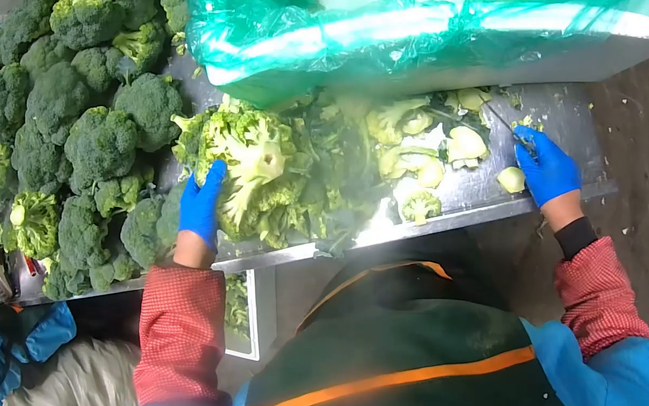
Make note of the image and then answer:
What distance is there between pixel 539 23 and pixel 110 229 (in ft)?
2.461

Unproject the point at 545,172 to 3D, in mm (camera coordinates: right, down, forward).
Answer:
(279, -43, 352)

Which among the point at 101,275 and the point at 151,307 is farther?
the point at 101,275

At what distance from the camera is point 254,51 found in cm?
28.0

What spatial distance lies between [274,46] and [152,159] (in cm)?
41.4

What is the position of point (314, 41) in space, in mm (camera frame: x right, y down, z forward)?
(-13, -138, 261)

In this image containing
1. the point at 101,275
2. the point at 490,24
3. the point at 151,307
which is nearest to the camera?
the point at 490,24

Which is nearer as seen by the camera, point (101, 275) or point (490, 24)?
point (490, 24)

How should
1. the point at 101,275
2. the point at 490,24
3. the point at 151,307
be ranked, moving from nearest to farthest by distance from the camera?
the point at 490,24, the point at 151,307, the point at 101,275

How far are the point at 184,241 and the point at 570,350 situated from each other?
41.1 cm

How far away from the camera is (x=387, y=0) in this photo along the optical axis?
25.3 centimetres

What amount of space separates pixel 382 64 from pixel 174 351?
362 millimetres

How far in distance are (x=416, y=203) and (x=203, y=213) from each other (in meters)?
0.304

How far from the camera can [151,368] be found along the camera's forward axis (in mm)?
301

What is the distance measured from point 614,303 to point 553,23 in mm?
314

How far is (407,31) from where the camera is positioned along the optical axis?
25.6 centimetres

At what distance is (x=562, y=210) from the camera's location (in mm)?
340

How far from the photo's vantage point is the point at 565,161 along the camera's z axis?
344 mm

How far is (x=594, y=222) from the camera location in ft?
3.330

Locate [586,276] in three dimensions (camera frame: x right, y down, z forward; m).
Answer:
(0.305, 0.084, 0.291)

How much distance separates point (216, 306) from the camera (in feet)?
1.180

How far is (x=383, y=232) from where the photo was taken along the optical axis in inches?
19.06
